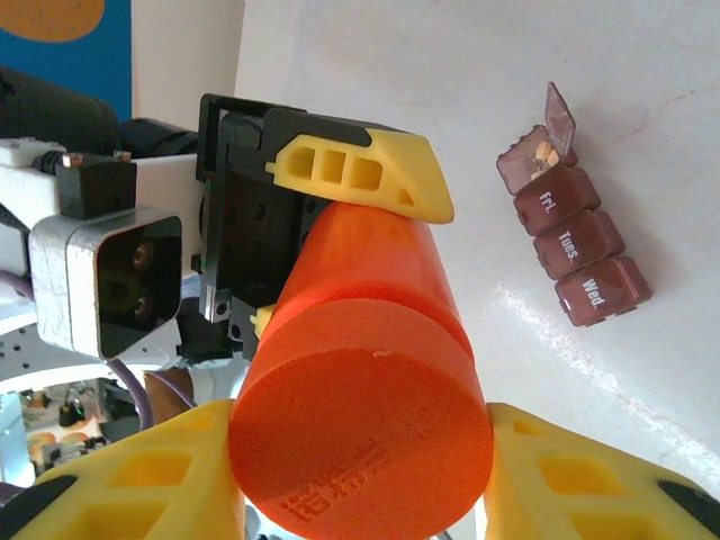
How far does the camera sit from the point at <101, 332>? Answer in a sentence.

From the viewpoint of this photo, the point at <101, 332> is 0.131 meters away.

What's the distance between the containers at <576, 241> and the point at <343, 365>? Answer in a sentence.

Measured point to point, the containers at <576, 241> and the point at <343, 365> are 0.212 meters apart.

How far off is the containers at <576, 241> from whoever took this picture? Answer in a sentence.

The containers at <576, 241> have a depth from the camera of 0.243 meters.

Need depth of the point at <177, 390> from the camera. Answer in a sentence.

The camera's distance to the point at <177, 390> comes out to 0.697 meters.

